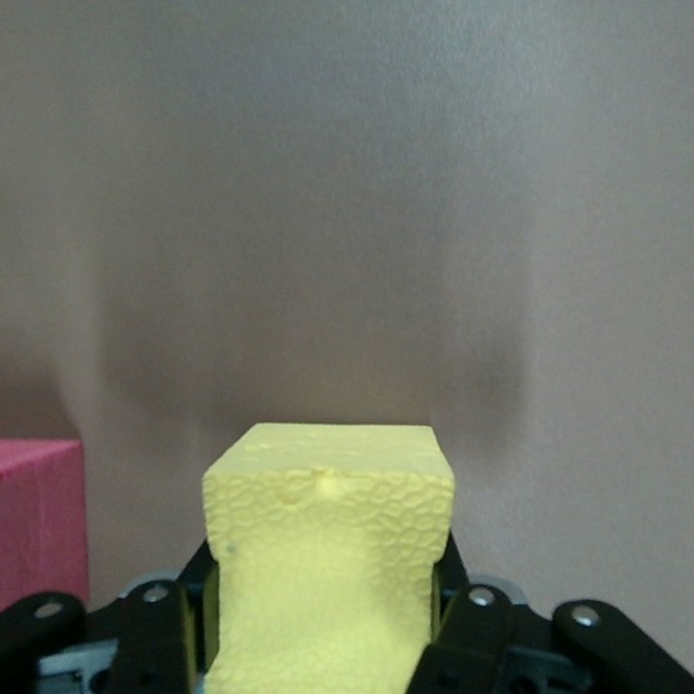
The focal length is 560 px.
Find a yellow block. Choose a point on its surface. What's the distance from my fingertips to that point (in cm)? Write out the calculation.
Where the fingertips would meet: pixel (333, 564), depth: about 16.4 cm
Yellow block: pixel (330, 513), depth: about 12.8 cm
Ahead = object depth - fingertip depth = 12.8 - 16.4 = -3.6 cm
Right of the fingertips: about 0.2 cm
Down from the fingertips: about -2.5 cm
Total distance = sqrt(ahead^2 + right^2 + down^2) = sqrt((-3.6)^2 + 0.2^2 + (-2.5)^2) = 4.4 cm
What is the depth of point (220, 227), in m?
0.192
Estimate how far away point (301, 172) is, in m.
0.190
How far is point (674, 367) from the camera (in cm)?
18.5
